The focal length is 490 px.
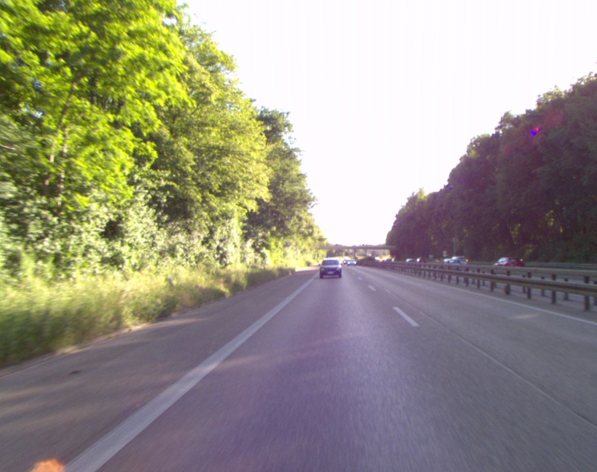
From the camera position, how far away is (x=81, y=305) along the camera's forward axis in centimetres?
1101

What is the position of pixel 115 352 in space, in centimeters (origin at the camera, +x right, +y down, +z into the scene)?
(-341, 224, 961)

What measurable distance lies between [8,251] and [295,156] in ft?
123

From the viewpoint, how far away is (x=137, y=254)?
68.8 feet

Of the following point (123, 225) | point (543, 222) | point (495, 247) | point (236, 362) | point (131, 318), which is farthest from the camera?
point (495, 247)

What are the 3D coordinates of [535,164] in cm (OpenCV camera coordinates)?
(2402, -710, 4783)

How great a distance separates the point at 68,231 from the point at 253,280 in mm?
13232

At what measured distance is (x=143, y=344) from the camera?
1048cm

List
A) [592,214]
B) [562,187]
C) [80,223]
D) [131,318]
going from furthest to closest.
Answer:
[562,187], [592,214], [80,223], [131,318]

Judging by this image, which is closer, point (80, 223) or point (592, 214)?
point (80, 223)

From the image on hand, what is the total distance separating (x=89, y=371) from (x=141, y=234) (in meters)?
14.6

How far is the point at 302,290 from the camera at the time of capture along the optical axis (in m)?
24.9

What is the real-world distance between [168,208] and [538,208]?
37.6m

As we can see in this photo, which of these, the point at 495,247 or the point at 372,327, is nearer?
the point at 372,327

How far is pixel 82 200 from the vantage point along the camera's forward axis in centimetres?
1677

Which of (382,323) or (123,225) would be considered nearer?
(382,323)

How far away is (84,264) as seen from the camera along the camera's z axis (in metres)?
16.3

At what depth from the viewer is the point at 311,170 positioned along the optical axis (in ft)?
173

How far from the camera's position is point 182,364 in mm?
8279

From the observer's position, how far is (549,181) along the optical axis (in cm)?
4359

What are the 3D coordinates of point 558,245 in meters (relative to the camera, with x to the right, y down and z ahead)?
(28.27, 1.02, 50.79)

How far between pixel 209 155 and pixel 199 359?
2159 cm

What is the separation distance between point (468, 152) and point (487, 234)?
13.1 metres
